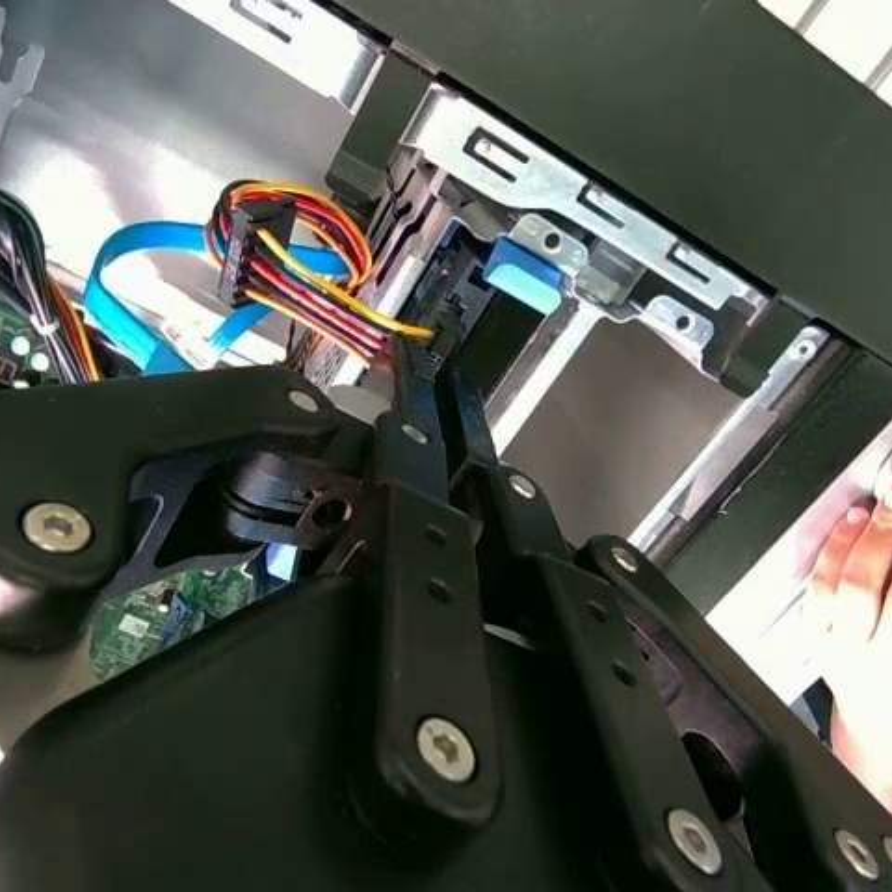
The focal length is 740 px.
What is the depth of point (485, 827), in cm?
6.9
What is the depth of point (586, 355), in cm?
28.6
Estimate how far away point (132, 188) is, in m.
0.295
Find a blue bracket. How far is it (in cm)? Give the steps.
Pixel: (530, 279)
Endpoints: (490, 256), (561, 299)
Size in the image = √((561 − 490)² + (299 − 256)²) = 83 px
True size ≈ 1.7 cm
Depth = focal length × true size ÷ size in the image = 740 × 1.7 ÷ 83 = 15.2 cm
